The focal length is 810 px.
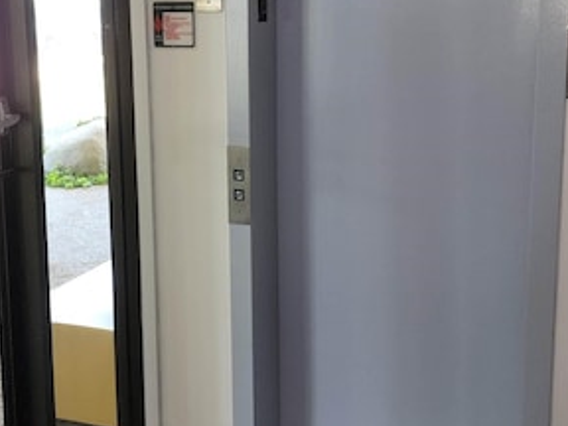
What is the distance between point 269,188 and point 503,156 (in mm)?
744

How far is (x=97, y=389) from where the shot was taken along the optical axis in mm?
2796

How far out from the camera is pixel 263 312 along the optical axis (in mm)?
2727

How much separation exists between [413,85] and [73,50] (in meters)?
1.06

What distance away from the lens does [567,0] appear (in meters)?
2.15

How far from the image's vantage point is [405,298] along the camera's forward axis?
2708 mm

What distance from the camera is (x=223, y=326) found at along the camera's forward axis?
2711 millimetres

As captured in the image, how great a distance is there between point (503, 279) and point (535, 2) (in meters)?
0.84

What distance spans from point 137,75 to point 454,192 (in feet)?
3.54

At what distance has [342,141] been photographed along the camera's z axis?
2.67 metres

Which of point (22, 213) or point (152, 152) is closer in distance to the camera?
point (22, 213)

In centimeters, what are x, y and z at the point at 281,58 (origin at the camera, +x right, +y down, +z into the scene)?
(-1, -51, 266)

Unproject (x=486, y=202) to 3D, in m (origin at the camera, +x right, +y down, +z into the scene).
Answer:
(0.62, -0.04, 2.56)

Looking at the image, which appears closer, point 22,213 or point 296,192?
point 22,213

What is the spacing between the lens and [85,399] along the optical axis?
9.22ft

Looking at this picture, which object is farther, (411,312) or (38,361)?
(411,312)

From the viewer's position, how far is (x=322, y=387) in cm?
288

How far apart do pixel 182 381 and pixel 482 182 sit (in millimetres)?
1203

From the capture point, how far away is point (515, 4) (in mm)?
2402

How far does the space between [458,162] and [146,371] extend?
127 cm

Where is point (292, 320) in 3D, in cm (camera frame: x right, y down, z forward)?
(3, 37, 286)
